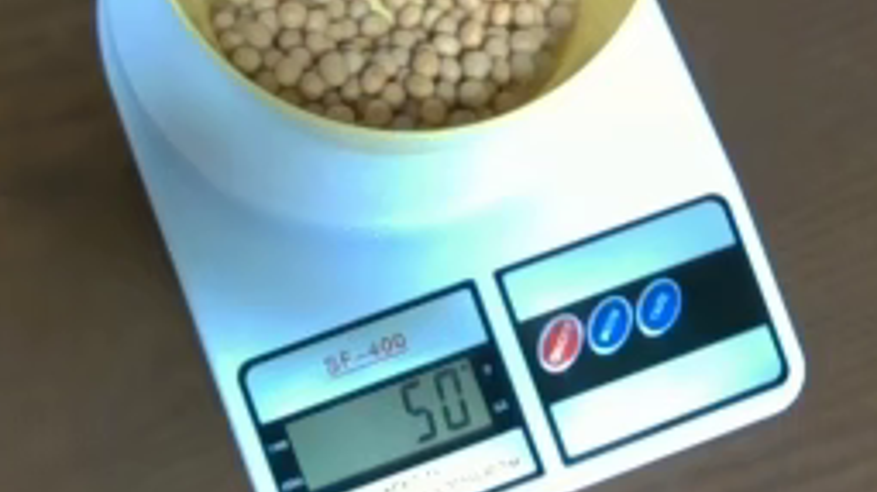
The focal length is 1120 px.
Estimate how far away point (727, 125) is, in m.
0.330
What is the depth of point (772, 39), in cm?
33.5
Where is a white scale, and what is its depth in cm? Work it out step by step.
Position in the image: (493, 318)
Opposite edges: (171, 251), (682, 58)
Size in pixels = sqrt((682 - 171)^2 + (251 - 58)^2) = 546 px
Real size: about 15.0 cm
Distance from the camera = focal length * real size / size in pixels = 1120 * 15.0 / 546 = 30.8 cm
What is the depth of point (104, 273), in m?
0.318
